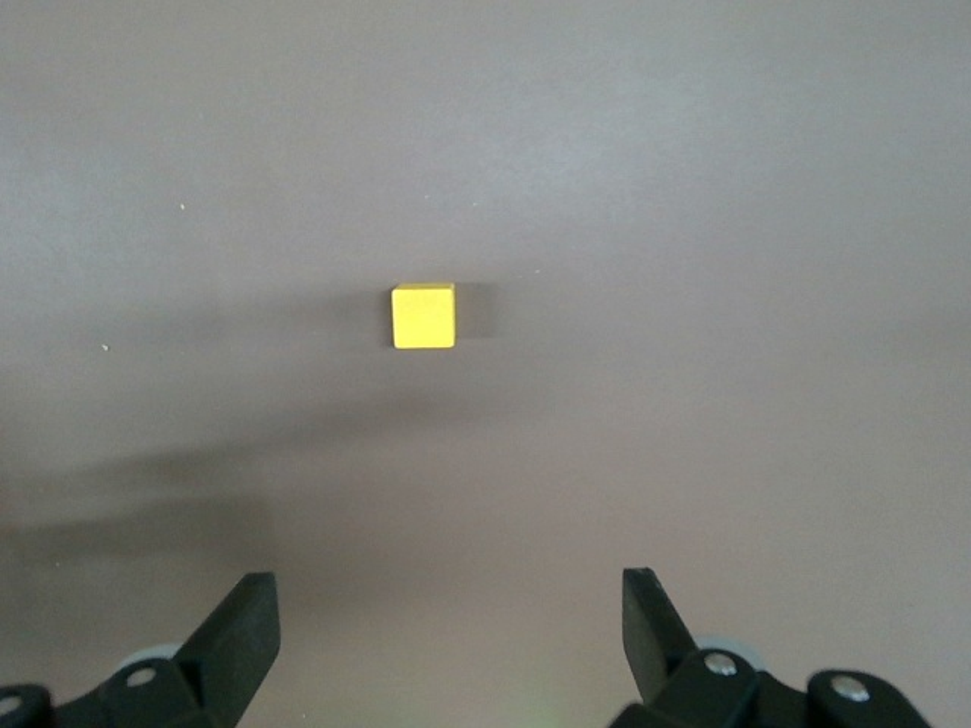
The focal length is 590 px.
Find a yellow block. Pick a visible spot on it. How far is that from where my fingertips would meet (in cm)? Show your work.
Where the fingertips would meet: pixel (450, 580), depth ≈ 16.4 cm
Yellow block: pixel (422, 307), depth ≈ 48.6 cm
Ahead = object depth - fingertip depth = 48.6 - 16.4 = 32.2 cm
Right of the fingertips ≈ -4.4 cm
Down from the fingertips ≈ -10.9 cm
Straight-line distance = √(ahead² + right² + down²) = √(32.2² + (-4.4)² + (-10.9)²) = 34.3 cm
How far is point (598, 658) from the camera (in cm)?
62.9
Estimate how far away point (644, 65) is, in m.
0.487
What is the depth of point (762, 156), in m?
0.506
